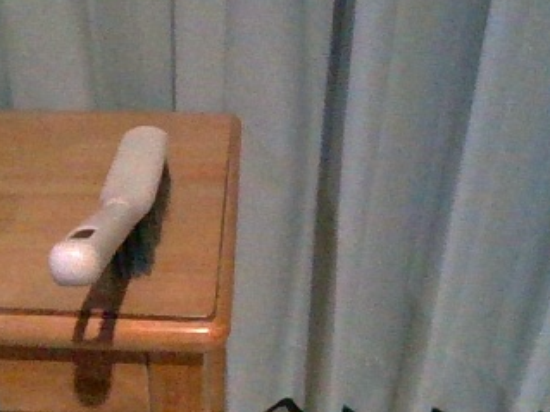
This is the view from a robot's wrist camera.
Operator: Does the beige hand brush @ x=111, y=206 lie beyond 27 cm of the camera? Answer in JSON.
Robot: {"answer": true}
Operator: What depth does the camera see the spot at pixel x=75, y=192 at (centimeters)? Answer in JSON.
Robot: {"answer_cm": 57.7}
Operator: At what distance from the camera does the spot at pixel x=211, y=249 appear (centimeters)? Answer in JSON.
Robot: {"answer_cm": 50.3}
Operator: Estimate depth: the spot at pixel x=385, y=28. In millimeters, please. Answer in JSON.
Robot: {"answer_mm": 735}
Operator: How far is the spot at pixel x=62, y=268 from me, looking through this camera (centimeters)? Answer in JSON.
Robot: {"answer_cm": 31.6}
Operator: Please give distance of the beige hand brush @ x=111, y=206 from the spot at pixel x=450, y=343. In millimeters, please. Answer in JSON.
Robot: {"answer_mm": 702}
